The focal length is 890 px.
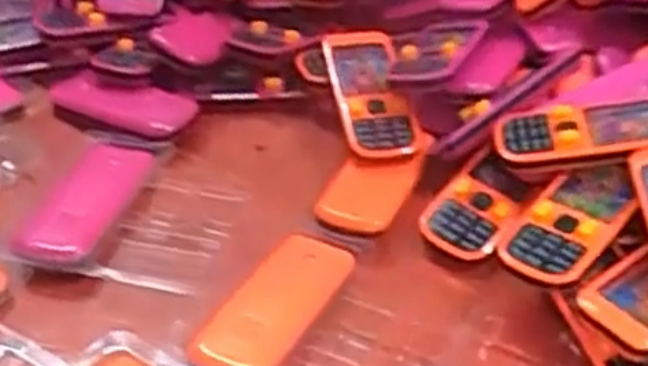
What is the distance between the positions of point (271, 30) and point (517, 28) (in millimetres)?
161

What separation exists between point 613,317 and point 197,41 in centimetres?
30.8

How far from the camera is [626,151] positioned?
45.2cm

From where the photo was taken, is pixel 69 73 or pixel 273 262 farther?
pixel 69 73

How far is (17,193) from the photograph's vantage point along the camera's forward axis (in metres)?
0.53

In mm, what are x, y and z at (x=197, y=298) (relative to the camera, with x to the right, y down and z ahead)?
(-64, 59, 452)

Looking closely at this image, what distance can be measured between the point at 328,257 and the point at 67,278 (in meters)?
0.14

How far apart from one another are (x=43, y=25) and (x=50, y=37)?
0.042 ft

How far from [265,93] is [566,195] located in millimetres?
217

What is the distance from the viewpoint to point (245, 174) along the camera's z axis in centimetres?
55.3

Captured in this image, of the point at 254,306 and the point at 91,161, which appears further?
the point at 91,161

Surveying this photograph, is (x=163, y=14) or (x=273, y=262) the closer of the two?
(x=273, y=262)

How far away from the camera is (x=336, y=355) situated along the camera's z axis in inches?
16.71

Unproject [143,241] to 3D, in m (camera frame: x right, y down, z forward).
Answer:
(-0.098, 0.032, 0.487)

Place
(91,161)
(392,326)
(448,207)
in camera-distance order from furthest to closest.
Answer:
(91,161) > (448,207) > (392,326)

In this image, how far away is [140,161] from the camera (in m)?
0.54

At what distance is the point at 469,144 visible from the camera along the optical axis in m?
0.51

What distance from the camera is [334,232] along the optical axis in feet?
1.59

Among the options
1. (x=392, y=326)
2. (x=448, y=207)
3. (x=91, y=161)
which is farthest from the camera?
(x=91, y=161)

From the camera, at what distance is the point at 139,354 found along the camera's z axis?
16.66 inches

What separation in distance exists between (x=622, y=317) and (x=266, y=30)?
0.30 meters

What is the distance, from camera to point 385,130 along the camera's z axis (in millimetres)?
520

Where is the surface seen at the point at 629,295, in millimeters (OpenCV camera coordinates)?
(145, 53, 414)
